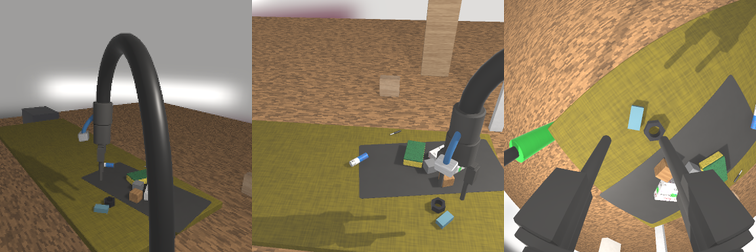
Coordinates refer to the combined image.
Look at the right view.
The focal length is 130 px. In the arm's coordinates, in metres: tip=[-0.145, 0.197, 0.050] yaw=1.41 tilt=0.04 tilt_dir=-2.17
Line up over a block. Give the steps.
Block: at (635, 117)
Where the gripper would land: (637, 117)
Gap right in the picture ≈ -0.003 m
Gap up in the picture ≈ 0.000 m
Picture right, in the arm's axes = (cos(yaw), sin(yaw)) = (cos(1.41), sin(1.41)) = (0.160, 0.987)
Picture up, in the arm's axes = (-sin(yaw), cos(yaw)) = (-0.987, 0.160)
Move = gap right × picture right + gap up × picture up = -0.003 × (0.160, 0.987) + 0.000 × (-0.987, 0.160) = (0.000, -0.003) m
New position = tip + move = (-0.145, 0.197) + (0.000, -0.003) = (-0.145, 0.194) m
Length of the move = √(0.000² + (-0.003)²) = 0.003 m
Lined up before moving (within 0.02 m)? 0.003 < 0.02, so yes
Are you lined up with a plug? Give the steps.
Plug: at (737, 176)
Where the gripper would land: (637, 117)
Gap right in the picture ≈ 0.346 m
Gap up in the picture ≈ -0.209 m
Picture right, in the arm's axes = (cos(yaw), sin(yaw)) = (cos(1.41), sin(1.41)) = (0.160, 0.987)
Picture up, in the arm's axes = (-sin(yaw), cos(yaw)) = (-0.987, 0.160)
Move = gap right × picture right + gap up × picture up = 0.346 × (0.160, 0.987) + (-0.209) × (-0.987, 0.160) = (0.262, 0.308) m
New position = tip + move = (-0.145, 0.197) + (0.262, 0.308) = (0.117, 0.505) m
Length of the move = √(0.262² + 0.308²) = 0.404 m
Lined up (within 0.02 m)? 0.404 ≥ 0.02, so no
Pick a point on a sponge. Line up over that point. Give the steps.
Sponge: at (716, 164)
Where the gripper would land: (637, 117)
Gap right in the picture ≈ 0.198 m
Gap up in the picture ≈ -0.116 m
Picture right, in the arm's axes = (cos(yaw), sin(yaw)) = (cos(1.41), sin(1.41)) = (0.160, 0.987)
Picture up, in the arm's axes = (-sin(yaw), cos(yaw)) = (-0.987, 0.160)
Move = gap right × picture right + gap up × picture up = 0.198 × (0.160, 0.987) + (-0.116) × (-0.987, 0.160) = (0.146, 0.177) m
New position = tip + move = (-0.145, 0.197) + (0.146, 0.177) = (0.001, 0.374) m
Length of the move = √(0.146² + 0.177²) = 0.229 m
Lined up before moving (within 0.02 m)? 0.229 ≥ 0.02, so no
